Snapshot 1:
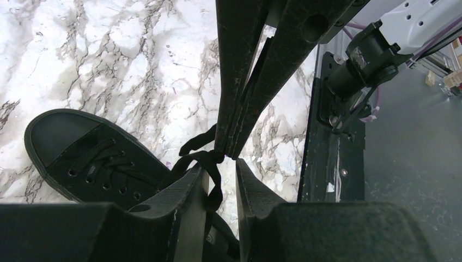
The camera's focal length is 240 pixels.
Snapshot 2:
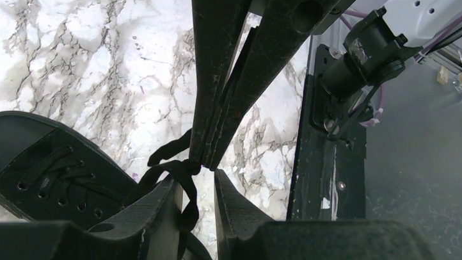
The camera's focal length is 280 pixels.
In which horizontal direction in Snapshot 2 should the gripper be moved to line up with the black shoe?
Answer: left
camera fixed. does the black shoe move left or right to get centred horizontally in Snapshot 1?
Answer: right
